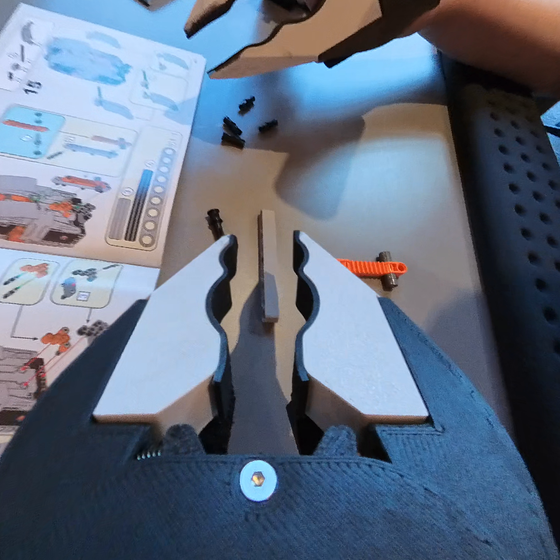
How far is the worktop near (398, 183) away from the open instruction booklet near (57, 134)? ~9.2 in.
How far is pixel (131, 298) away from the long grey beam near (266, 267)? ~2.9 in.
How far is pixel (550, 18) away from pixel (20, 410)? ~18.6 in.
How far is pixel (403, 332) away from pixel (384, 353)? ~0.4 in.
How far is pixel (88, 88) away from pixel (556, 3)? ~15.7 in.
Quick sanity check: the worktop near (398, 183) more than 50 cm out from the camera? No.
